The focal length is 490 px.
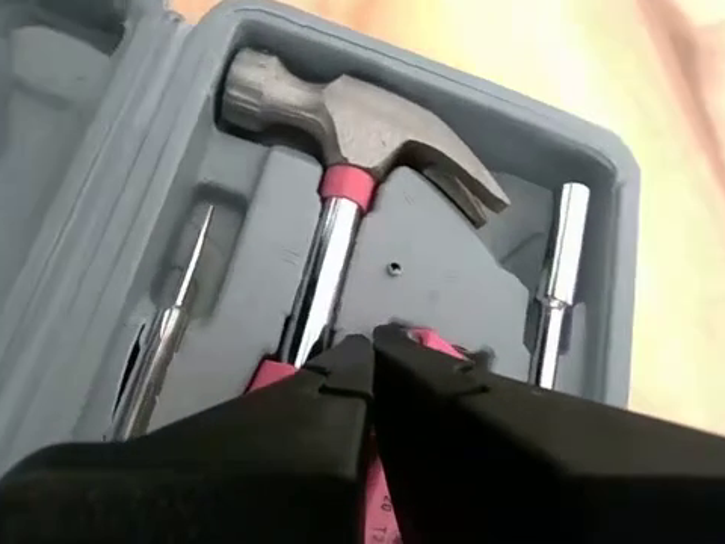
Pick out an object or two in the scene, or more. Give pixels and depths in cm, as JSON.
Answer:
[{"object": "hammer", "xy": [342, 157], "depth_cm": 11.9}, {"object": "tool case", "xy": [64, 213], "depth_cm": 10.0}]

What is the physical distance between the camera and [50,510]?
1.36 inches

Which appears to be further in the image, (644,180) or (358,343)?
(644,180)

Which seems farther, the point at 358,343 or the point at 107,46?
the point at 107,46

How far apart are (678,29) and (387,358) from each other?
176 mm

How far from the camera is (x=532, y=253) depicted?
0.446 feet

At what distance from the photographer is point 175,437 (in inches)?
1.82

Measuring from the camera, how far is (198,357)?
104mm

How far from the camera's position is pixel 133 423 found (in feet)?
0.321

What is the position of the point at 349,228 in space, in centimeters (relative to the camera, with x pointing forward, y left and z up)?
(11.8, 0.3, 1.0)

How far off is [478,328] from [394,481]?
50 millimetres

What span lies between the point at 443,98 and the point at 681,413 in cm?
11.0

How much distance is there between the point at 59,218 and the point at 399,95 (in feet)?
0.290

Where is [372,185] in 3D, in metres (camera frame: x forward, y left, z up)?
(0.123, -0.002, 0.022)

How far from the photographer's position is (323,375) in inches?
2.92

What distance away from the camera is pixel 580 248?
0.134m

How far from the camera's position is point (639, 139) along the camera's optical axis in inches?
6.44

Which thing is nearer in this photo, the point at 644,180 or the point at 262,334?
the point at 262,334
